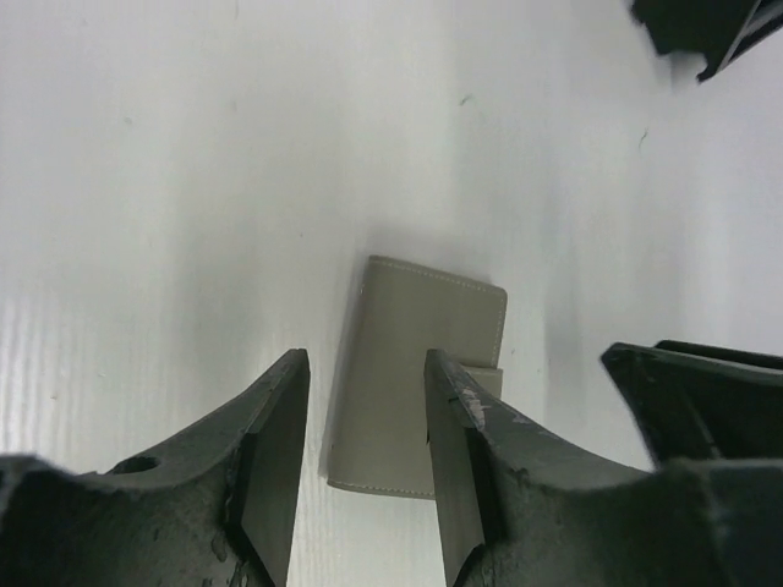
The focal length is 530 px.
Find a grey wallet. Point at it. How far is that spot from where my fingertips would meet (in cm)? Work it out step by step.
Where the fingertips would meet: at (366, 361), depth ≈ 14.9 cm
Grey wallet: at (427, 308), depth ≈ 26.1 cm
Ahead = object depth − fingertip depth = 26.1 − 14.9 = 11.2 cm
Right of the fingertips ≈ 2.9 cm
Down from the fingertips ≈ -1.2 cm
Distance = √(ahead² + right² + down²) = √(11.2² + 2.9² + (-1.2)²) = 11.6 cm
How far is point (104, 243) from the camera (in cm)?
20.5
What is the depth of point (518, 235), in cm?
29.0
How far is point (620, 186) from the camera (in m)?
0.326
